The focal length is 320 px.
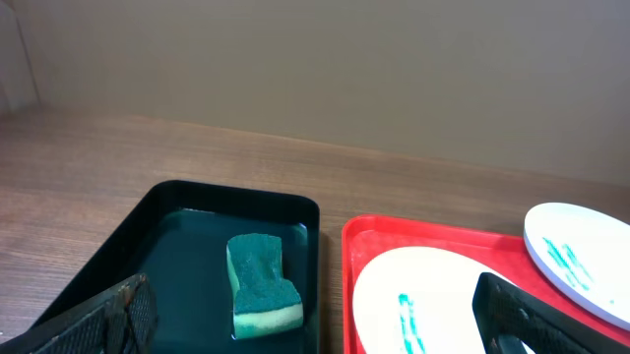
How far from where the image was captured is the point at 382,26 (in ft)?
1.682

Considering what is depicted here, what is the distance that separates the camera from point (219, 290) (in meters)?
0.288

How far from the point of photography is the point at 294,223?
0.381m

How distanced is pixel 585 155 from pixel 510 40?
0.295 metres

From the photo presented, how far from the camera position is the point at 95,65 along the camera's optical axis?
1.822 feet

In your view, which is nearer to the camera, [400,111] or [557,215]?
[557,215]

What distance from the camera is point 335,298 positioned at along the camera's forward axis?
302 millimetres

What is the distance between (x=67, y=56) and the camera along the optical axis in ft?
1.803

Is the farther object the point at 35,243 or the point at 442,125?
the point at 442,125

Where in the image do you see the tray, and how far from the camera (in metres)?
(359, 257), 0.351 metres

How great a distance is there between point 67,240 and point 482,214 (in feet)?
1.703

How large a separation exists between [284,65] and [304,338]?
1.433 ft

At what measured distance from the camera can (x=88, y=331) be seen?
68mm

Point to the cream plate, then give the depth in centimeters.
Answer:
(423, 294), 31.6 centimeters

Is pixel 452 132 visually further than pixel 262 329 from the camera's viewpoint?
Yes

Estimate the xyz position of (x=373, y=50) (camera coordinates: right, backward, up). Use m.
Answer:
(0.095, -0.532, 0.213)

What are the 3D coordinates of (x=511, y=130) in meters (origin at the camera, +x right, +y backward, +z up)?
(0.366, -0.596, 0.090)

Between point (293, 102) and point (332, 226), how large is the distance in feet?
0.906

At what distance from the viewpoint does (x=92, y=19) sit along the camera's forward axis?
51.8cm
